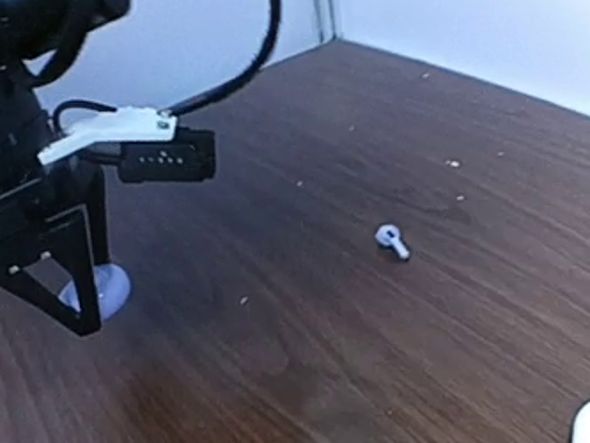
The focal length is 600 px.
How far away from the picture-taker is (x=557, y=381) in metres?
0.325

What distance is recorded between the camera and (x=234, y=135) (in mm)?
640

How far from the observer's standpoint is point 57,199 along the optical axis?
29.4 cm

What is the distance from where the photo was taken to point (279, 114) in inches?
26.48

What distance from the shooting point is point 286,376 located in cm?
36.3

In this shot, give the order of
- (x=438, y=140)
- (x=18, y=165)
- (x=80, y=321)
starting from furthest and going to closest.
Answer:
(x=438, y=140) → (x=80, y=321) → (x=18, y=165)

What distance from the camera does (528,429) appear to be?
302 mm

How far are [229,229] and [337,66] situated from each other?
35.8 centimetres

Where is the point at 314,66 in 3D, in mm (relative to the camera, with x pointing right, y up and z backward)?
(25, 205, -779)

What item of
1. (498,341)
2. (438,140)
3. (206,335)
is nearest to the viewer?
(498,341)

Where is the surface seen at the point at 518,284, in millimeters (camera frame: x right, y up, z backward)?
(155, -43, -398)

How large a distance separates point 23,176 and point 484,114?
0.474m

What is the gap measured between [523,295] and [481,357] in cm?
6.4

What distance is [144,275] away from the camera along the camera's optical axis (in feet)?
1.527

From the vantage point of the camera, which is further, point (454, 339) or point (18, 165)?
point (454, 339)

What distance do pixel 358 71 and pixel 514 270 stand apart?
16.12 inches

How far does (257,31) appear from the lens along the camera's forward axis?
0.837 m

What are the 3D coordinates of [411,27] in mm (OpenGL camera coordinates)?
(155, 260, -767)

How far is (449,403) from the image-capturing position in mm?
327

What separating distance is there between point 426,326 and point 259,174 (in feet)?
0.819

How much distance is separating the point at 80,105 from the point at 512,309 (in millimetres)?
534

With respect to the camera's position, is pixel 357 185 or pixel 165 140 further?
pixel 357 185

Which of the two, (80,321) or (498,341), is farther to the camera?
(498,341)
